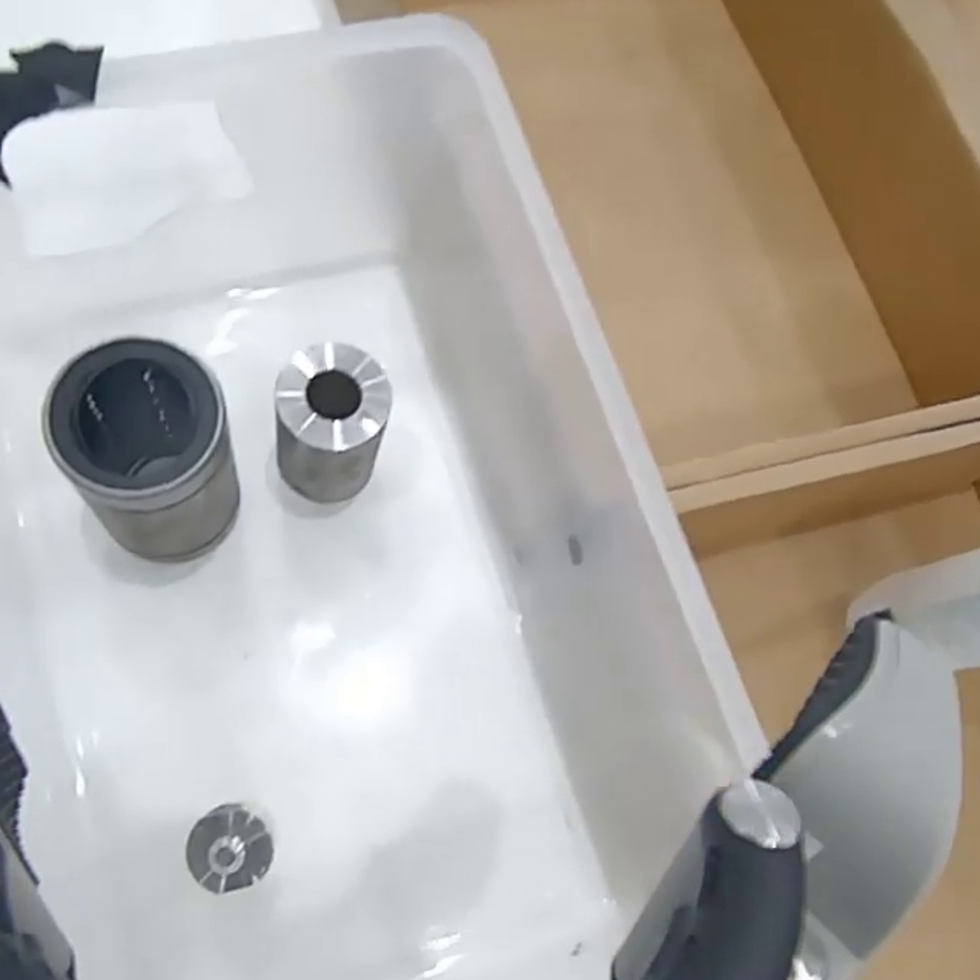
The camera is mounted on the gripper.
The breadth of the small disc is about 24 mm.
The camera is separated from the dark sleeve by 246 mm.
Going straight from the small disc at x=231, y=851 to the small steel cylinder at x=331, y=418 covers 142 mm.
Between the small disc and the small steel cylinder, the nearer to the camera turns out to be the small disc.
